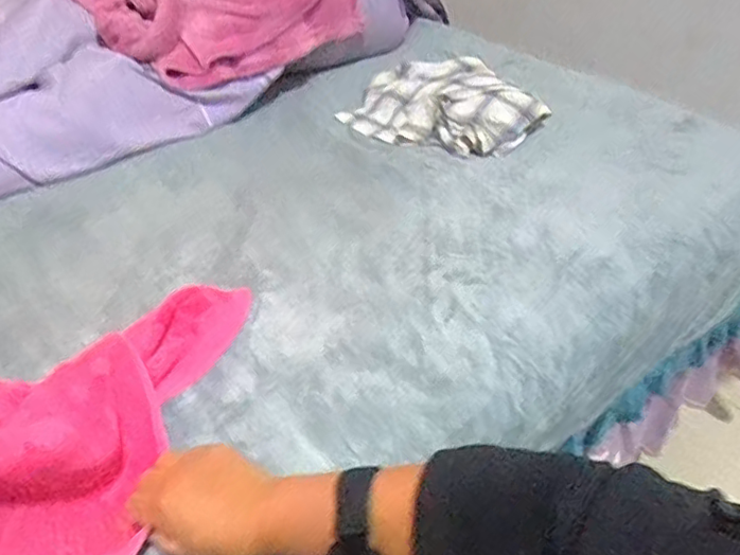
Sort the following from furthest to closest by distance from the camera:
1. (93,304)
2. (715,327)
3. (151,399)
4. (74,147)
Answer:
(74,147)
(715,327)
(93,304)
(151,399)

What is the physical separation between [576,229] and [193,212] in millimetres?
486

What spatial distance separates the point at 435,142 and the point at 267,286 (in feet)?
1.192

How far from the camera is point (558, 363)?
628 millimetres

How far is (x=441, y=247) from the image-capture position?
74.1cm

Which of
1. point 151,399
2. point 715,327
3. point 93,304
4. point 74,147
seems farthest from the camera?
point 74,147

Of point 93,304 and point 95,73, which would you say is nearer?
point 93,304

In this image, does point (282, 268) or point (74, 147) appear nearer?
point (282, 268)

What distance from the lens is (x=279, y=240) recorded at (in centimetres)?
77.1

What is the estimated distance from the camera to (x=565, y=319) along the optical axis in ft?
2.127

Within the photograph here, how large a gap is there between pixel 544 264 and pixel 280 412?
0.332 metres

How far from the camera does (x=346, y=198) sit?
2.728 ft

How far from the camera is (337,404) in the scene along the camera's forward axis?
57.5 cm

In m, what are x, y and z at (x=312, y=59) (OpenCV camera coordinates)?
(-0.098, -0.370, 1.073)

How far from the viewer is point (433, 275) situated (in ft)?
2.305

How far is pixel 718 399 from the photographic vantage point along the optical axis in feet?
3.754

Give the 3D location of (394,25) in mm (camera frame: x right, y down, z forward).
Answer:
(45, -455, 1141)

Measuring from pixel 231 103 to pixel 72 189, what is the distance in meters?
0.273

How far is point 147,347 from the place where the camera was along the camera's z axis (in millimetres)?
610

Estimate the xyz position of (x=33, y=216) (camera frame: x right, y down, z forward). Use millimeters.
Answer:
(-446, -81, 838)

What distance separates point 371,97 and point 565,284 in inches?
20.55

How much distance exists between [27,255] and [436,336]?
512mm

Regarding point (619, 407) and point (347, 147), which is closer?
point (619, 407)
